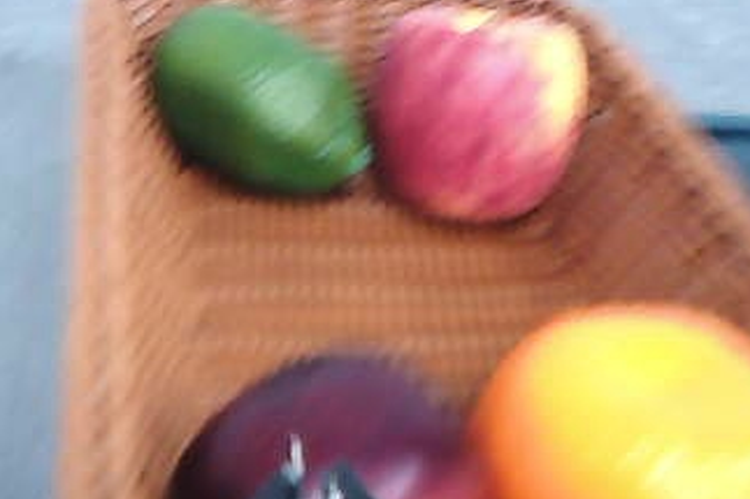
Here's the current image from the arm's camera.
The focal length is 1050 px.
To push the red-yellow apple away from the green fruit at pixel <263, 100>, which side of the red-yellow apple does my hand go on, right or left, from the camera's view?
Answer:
left
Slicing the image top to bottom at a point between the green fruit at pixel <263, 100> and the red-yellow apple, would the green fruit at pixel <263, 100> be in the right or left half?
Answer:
left
